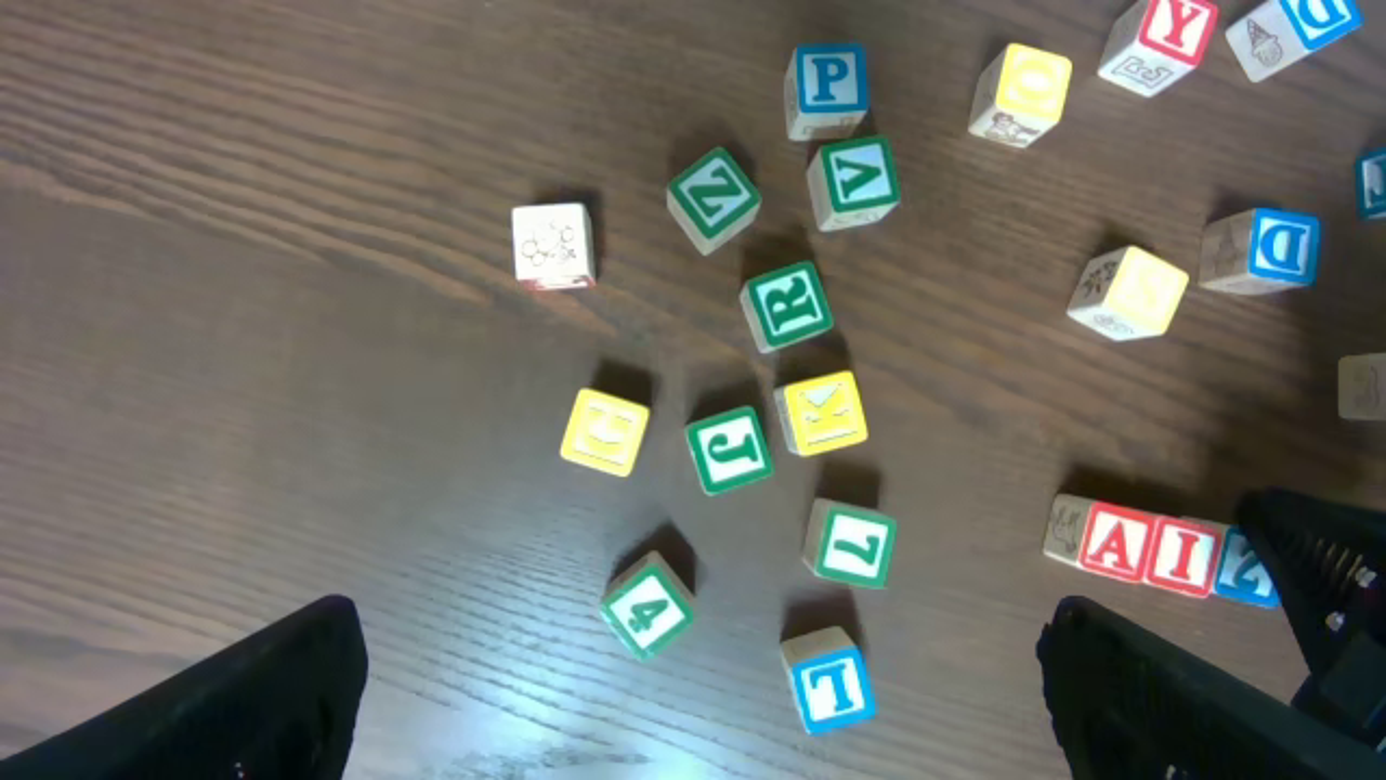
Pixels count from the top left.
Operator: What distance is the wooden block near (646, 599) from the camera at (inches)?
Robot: 11.3
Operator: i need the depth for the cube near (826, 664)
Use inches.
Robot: 11.4
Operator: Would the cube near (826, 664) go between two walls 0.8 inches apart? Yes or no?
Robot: no
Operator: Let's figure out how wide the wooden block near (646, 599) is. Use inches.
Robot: 1.3
